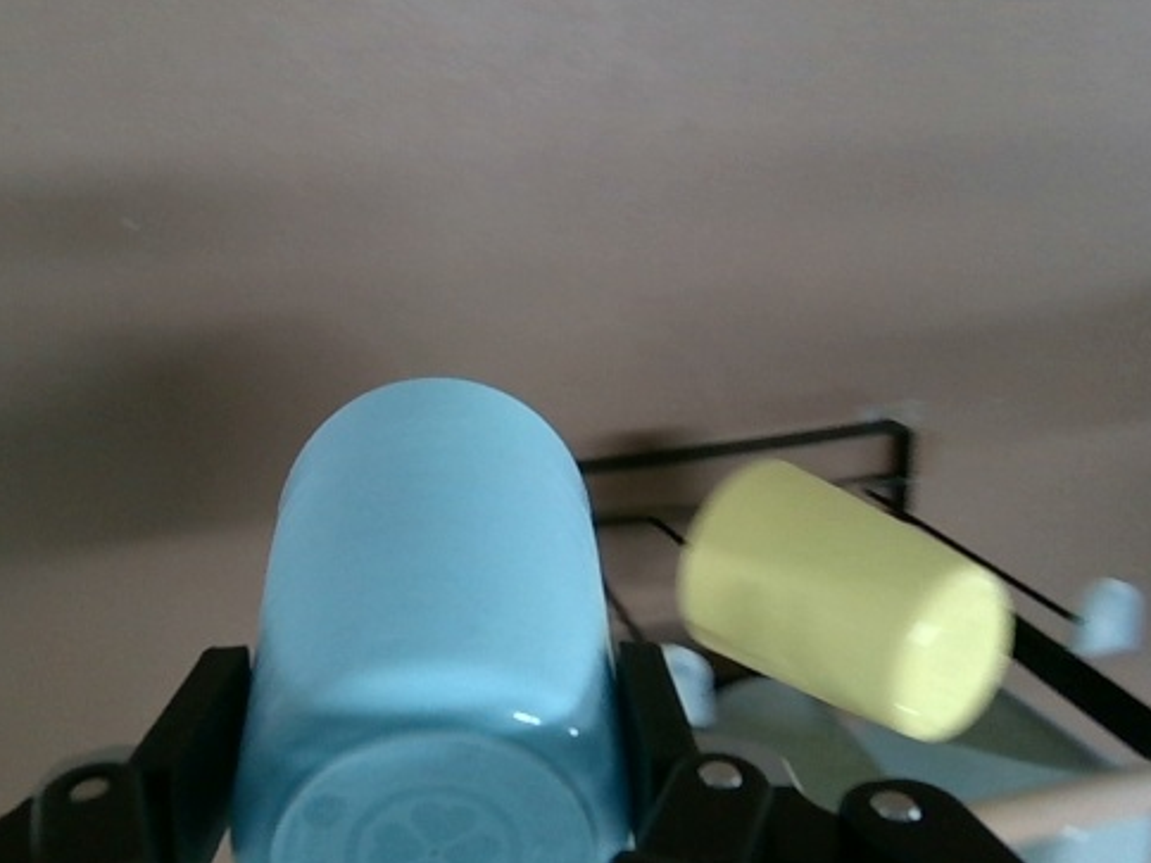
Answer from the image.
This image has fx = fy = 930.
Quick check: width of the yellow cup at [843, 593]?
2.5 in.

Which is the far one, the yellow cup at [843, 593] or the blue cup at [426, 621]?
The yellow cup.

